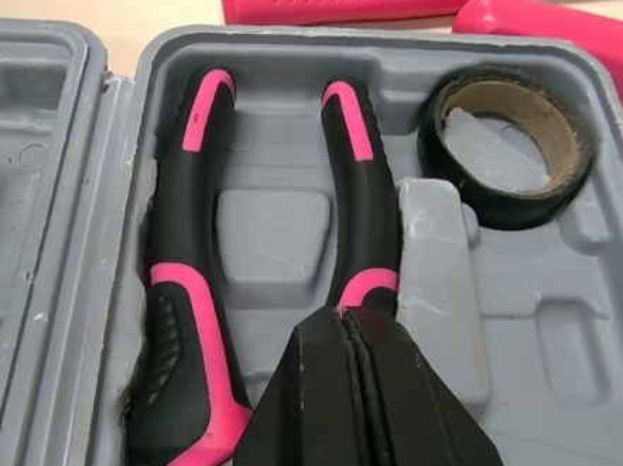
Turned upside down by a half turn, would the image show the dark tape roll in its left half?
yes
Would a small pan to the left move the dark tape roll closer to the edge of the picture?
yes
